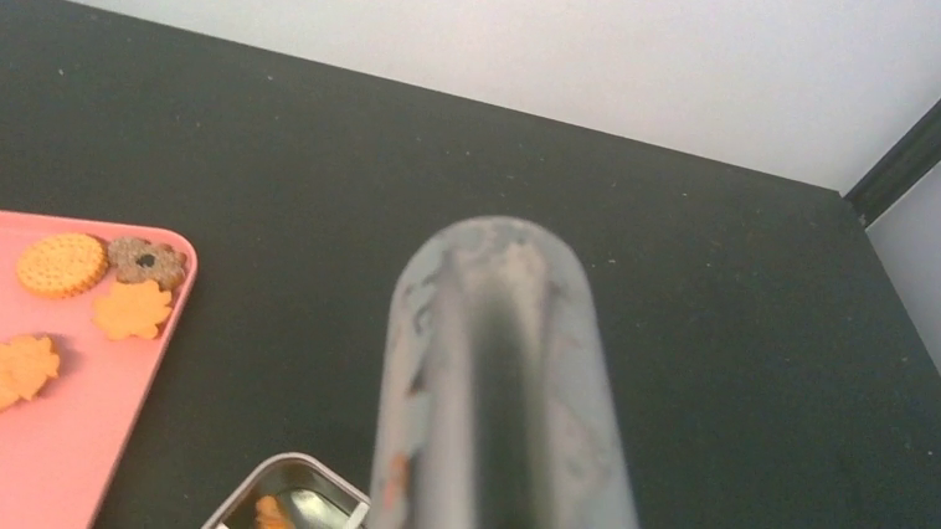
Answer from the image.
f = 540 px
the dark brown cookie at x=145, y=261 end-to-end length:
1.9in
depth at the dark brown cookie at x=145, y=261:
13.6in
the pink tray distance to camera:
10.6in
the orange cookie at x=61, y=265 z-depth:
13.0in
